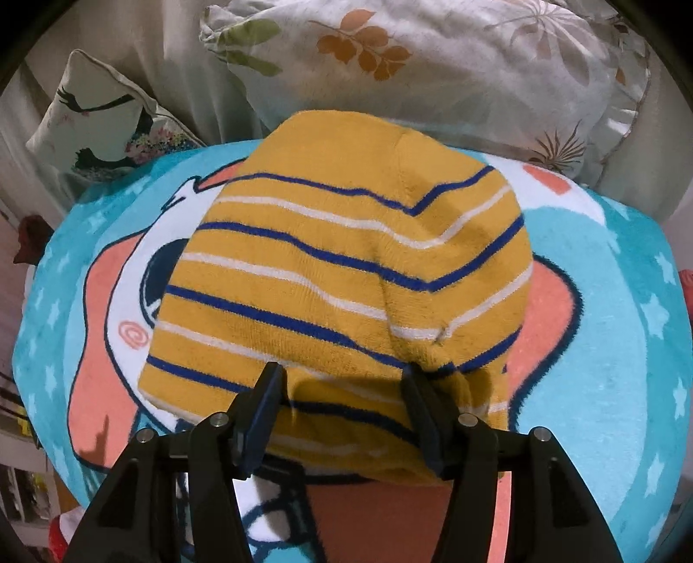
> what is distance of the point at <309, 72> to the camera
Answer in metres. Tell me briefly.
About 0.189 metres from the camera.
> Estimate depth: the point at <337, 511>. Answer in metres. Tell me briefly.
Approximately 0.115 metres.
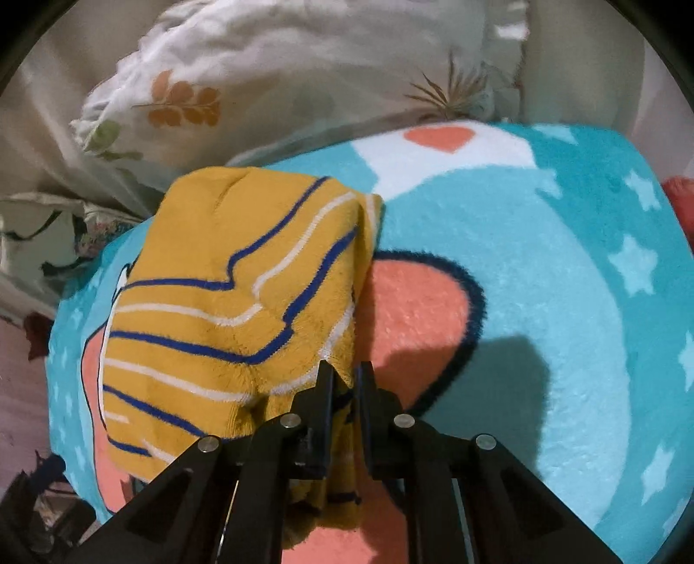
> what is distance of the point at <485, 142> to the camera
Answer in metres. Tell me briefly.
About 0.168 metres from the camera.
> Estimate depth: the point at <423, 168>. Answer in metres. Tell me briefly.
Approximately 0.177 metres.
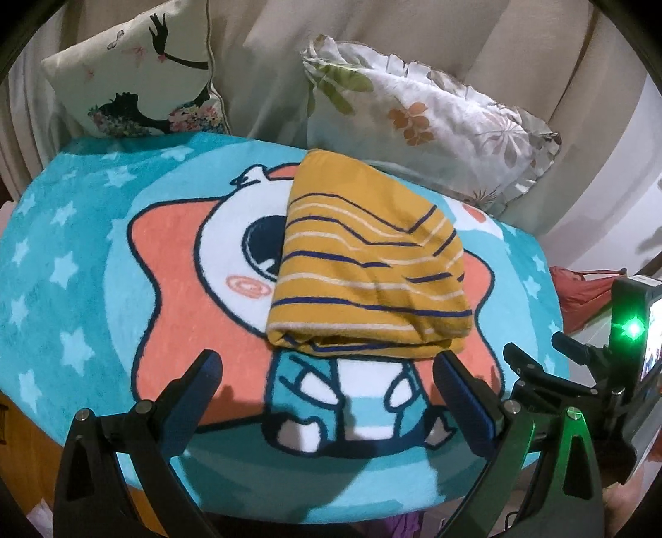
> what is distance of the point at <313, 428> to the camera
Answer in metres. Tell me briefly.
About 0.198 metres from the camera.
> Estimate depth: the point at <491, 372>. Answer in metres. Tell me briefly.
Approximately 0.271 metres.
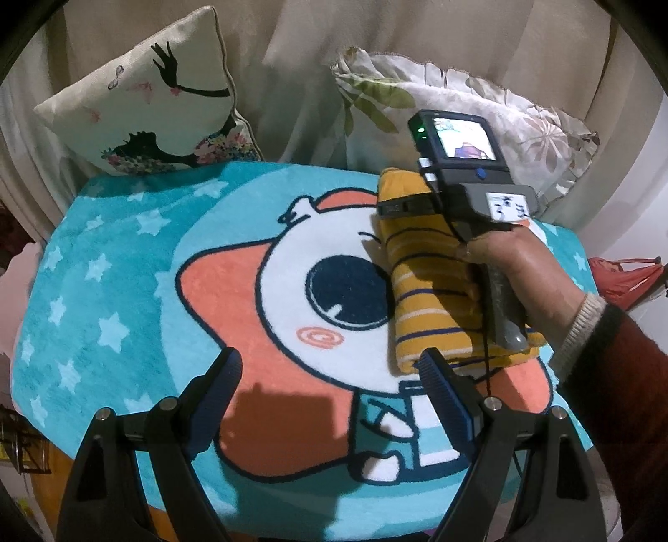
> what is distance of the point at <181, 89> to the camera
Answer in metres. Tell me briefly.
About 0.200 metres from the camera.
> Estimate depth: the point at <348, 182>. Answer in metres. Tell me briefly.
Approximately 0.378 metres.
